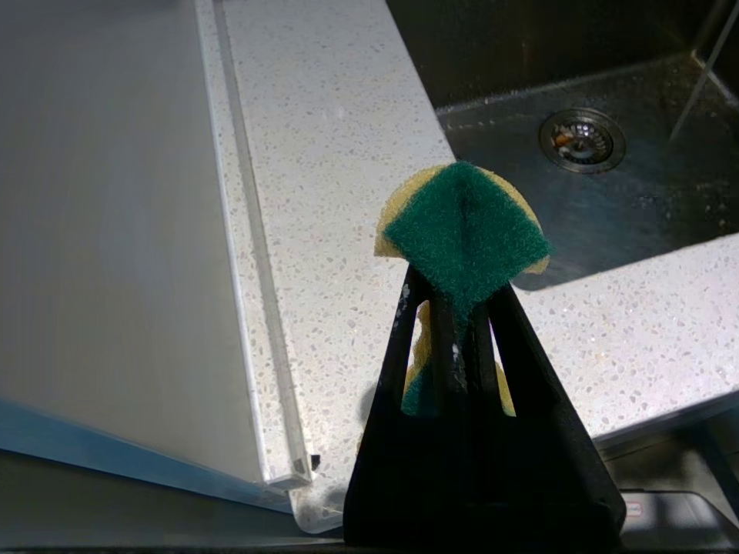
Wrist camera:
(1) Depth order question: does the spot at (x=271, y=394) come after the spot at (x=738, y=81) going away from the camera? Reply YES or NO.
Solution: NO
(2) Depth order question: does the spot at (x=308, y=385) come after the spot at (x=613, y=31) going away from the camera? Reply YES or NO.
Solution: NO
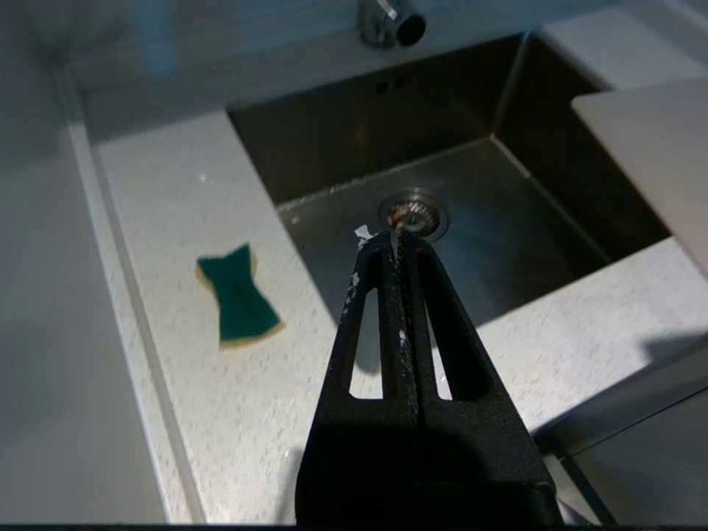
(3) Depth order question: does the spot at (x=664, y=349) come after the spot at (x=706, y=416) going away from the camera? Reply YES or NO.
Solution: NO
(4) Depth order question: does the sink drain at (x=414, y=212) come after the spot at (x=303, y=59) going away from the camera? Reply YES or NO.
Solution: YES
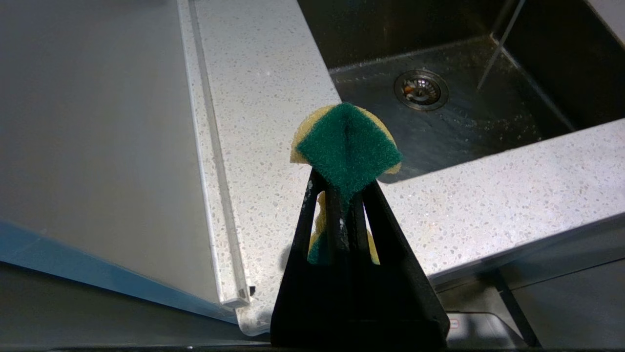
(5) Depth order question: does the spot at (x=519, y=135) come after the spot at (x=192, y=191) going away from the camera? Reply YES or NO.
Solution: YES
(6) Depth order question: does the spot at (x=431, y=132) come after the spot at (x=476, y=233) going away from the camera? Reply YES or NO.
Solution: YES
